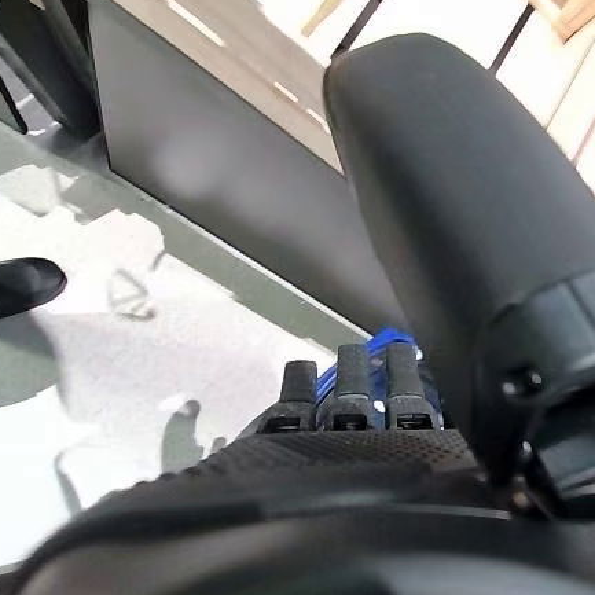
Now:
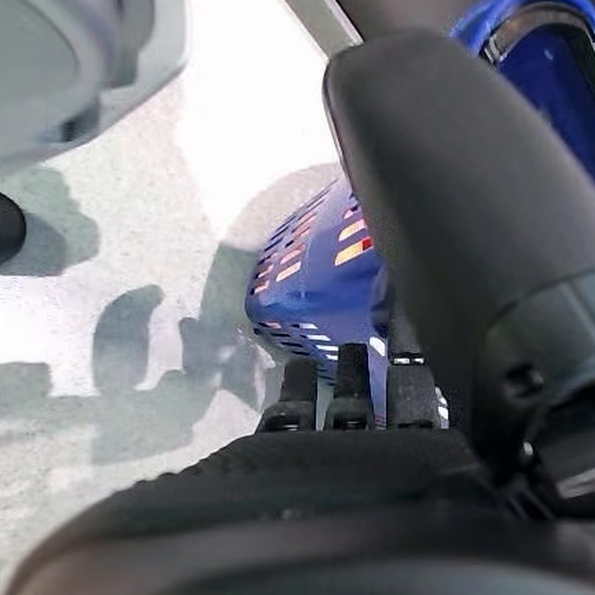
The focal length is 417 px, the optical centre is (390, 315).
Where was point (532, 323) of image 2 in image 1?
on the gripper
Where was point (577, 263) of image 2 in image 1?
on the gripper
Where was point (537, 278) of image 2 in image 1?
on the gripper
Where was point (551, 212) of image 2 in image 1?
on the gripper
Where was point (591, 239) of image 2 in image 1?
on the gripper
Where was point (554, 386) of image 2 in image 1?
on the gripper
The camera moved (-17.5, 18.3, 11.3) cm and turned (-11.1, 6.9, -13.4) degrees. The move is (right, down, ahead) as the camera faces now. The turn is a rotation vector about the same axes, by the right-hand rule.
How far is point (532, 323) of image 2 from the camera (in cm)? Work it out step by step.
Same point in image 1: it moves with the camera, so can't triangulate
Depth ≈ 5.3 cm
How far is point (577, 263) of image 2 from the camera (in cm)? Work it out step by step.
Same point in image 1: it moves with the camera, so can't triangulate
Depth ≈ 5.5 cm
